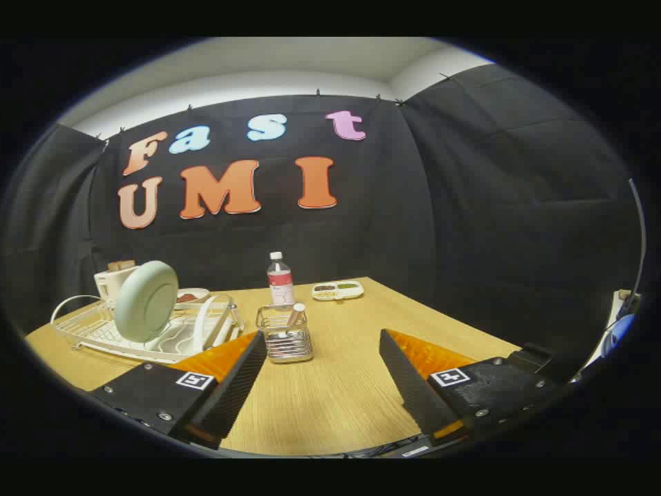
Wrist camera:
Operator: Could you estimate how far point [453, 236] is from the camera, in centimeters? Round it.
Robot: Looks like 86 cm.
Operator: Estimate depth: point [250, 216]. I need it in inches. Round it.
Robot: Maybe 32 in.
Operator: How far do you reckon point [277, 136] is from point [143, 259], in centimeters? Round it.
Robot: I'd say 86 cm.
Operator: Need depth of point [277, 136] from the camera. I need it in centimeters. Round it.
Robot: 85 cm from the camera.
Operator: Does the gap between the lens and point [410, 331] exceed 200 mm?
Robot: Yes
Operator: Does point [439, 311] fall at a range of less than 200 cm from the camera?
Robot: Yes
